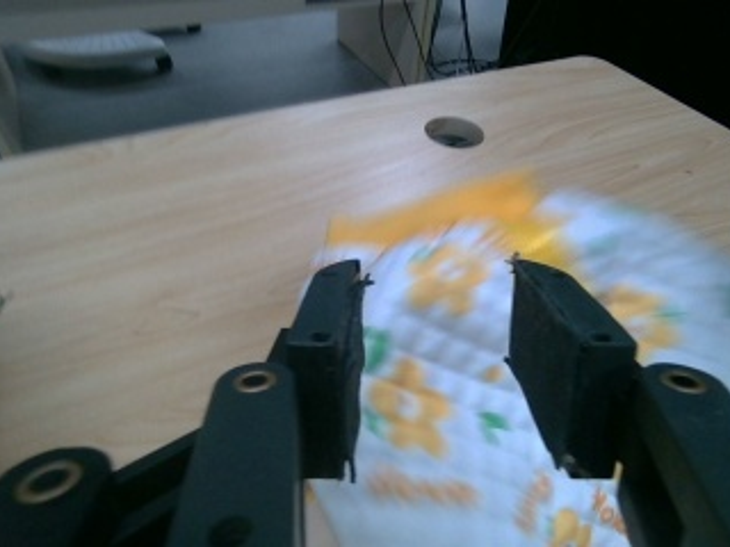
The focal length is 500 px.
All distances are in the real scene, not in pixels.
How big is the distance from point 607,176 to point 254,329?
28.7cm

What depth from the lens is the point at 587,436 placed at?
0.072 metres

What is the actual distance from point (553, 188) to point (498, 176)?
4.0cm

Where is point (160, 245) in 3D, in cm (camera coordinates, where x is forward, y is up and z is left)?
(29.5, 1.7, 11.9)

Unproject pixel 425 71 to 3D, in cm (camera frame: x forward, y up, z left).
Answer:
(150.0, 61.5, -18.6)

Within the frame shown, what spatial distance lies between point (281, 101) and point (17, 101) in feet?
2.425

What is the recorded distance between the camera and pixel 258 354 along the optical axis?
9.67 inches

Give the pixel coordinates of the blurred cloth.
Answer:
(450, 343)

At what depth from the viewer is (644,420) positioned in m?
0.064

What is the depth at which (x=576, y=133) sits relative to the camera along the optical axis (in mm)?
412

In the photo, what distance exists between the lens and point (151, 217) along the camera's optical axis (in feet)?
1.021

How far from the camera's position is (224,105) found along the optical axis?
147.7cm

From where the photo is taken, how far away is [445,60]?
1825 millimetres

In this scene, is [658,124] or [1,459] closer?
[1,459]

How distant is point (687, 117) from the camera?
0.447m

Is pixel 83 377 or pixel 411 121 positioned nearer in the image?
pixel 83 377

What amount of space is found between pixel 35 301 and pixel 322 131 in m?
0.227

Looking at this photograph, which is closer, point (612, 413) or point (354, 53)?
point (612, 413)
